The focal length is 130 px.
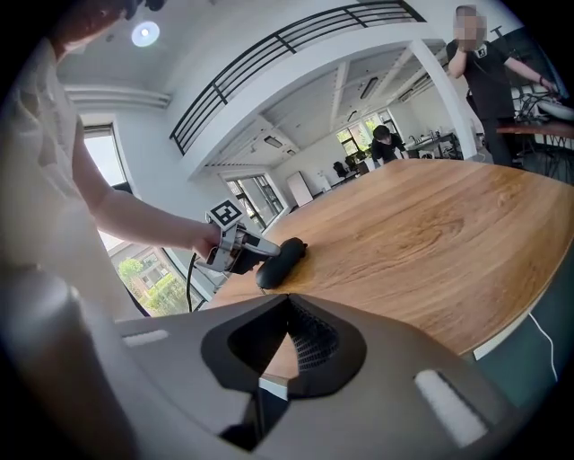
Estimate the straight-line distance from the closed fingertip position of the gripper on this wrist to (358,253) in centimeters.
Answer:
20.8

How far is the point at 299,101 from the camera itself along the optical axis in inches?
88.28

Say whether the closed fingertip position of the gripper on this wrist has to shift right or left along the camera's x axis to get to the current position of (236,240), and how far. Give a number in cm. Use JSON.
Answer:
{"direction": "left", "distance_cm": 10.1}

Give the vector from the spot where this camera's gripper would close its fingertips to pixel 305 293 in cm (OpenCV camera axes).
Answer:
(4.0, 7.2, 13.6)

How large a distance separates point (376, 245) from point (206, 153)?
113.61 inches

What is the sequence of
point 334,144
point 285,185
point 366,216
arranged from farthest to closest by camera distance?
point 285,185 → point 334,144 → point 366,216

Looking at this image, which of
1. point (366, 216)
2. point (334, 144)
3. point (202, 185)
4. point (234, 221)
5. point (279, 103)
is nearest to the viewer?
point (234, 221)

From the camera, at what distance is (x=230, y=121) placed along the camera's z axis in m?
1.80

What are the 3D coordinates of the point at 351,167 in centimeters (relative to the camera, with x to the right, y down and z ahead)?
(249.5, -236.5, 487.1)

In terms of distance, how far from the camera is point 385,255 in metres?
0.20

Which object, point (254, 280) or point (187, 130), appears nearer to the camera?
point (254, 280)

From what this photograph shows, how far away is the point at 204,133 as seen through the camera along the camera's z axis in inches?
77.40

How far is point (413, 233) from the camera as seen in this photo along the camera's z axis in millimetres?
200

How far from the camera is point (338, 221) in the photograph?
440 mm

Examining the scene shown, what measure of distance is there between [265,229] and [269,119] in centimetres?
317.6

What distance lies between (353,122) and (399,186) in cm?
580.5

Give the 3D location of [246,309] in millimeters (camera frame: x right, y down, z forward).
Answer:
(-26, 51, 75)

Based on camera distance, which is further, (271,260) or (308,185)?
(308,185)

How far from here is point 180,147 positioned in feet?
7.58

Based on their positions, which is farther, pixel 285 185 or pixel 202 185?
pixel 285 185

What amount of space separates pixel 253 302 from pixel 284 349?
0.487ft

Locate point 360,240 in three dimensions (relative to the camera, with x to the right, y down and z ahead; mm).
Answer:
(162, 29, 285)

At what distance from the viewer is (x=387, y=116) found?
3.29 m

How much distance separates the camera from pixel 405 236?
0.20m

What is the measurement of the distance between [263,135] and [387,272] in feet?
12.13

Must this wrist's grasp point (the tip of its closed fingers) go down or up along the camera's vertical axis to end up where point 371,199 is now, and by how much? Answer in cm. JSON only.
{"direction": "up", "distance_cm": 14.8}

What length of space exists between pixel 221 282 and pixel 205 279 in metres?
0.31
